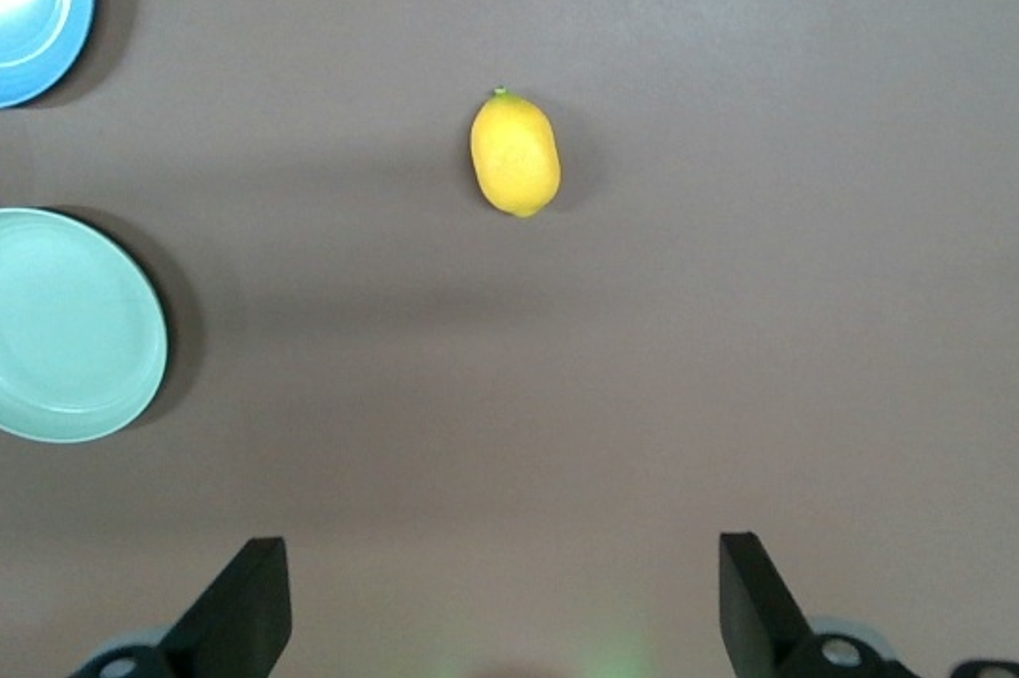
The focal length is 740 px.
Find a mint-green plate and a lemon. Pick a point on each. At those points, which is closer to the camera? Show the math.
Mint-green plate: at (53, 322), depth: about 59.0 cm
Lemon: at (514, 146), depth: about 49.7 cm
Comparison: 49.7 < 59.0
Closer: lemon
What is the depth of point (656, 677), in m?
0.69
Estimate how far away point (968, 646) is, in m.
0.68
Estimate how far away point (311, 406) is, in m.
0.62
